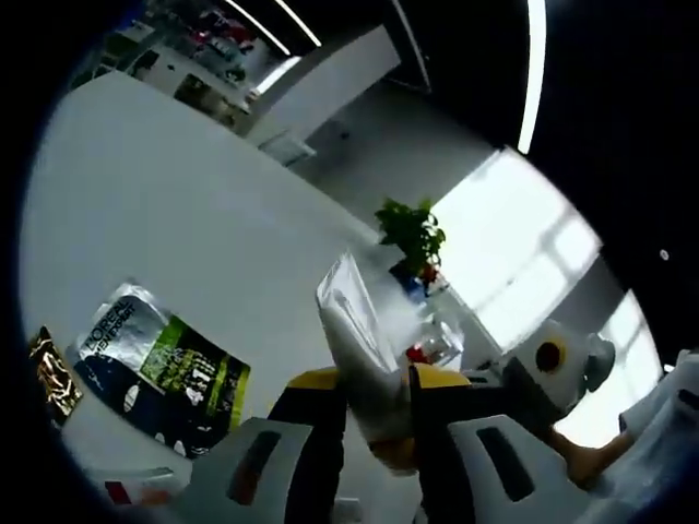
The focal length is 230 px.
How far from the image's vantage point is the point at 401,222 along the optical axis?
39.91 inches

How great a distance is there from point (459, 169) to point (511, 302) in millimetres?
1636

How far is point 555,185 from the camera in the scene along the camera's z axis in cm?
200.6

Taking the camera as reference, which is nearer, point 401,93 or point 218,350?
point 218,350

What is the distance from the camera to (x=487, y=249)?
2268 millimetres

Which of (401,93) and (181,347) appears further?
(401,93)

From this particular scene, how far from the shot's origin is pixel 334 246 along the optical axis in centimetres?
73.5

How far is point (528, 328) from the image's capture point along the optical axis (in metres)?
1.982

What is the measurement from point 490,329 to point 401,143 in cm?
245.7

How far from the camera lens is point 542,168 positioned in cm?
208.4

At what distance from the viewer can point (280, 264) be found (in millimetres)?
390

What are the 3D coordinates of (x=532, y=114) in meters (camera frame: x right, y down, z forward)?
(1.520, -1.448, 1.413)

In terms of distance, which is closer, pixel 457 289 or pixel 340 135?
pixel 457 289

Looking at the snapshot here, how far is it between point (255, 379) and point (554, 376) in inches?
10.58

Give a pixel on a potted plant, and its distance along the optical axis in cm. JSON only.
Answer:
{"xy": [413, 235], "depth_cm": 98.3}

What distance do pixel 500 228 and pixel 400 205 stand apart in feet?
5.798

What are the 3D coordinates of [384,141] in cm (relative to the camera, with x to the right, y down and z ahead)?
(17.4, -164.5, 270.0)

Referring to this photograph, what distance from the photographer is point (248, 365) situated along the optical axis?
19.8 centimetres

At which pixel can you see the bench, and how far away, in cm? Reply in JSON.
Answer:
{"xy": [197, 207], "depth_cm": 28.1}
